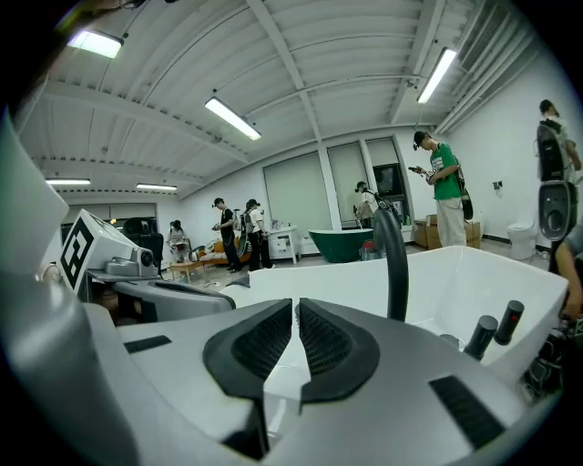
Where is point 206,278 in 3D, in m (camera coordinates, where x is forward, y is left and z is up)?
(2.860, 2.059, -1.119)

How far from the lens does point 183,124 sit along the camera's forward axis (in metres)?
1.637

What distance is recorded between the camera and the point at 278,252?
3.162 meters

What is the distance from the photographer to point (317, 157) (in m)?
3.232

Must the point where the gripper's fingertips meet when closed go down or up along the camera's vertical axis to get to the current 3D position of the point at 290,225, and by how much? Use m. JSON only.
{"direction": "up", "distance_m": 0.224}

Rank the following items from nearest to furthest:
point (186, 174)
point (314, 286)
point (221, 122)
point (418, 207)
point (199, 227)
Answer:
point (314, 286) → point (221, 122) → point (418, 207) → point (186, 174) → point (199, 227)

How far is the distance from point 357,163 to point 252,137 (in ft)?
8.086

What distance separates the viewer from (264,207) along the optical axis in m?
3.753

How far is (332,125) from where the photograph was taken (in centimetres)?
264.4

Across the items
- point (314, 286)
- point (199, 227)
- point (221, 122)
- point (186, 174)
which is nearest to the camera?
point (314, 286)

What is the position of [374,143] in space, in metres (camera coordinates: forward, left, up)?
(2.786, -2.044, 2.219)

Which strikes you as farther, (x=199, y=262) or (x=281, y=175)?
(x=281, y=175)

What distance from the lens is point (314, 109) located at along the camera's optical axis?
2.111 m

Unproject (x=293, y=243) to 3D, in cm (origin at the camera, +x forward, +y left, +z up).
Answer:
(316.7, -1.8, -26.7)

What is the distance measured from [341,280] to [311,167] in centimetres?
319.0

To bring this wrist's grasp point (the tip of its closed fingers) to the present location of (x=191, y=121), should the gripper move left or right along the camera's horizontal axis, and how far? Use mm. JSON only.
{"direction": "left", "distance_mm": 1784}

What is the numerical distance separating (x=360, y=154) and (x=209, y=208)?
4950 millimetres

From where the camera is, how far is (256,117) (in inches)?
83.39

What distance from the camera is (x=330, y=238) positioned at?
2.563 m

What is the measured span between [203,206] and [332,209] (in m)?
4.427

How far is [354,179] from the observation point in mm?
3078

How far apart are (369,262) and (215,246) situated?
14.382 feet

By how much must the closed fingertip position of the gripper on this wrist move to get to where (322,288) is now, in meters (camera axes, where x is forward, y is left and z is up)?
(0.713, -0.189, -0.301)

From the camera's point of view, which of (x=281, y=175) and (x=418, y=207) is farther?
(x=281, y=175)

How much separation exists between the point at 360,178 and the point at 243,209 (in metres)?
3.319

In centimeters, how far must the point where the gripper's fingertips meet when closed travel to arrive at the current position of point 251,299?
79.5

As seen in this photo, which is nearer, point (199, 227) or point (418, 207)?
point (418, 207)
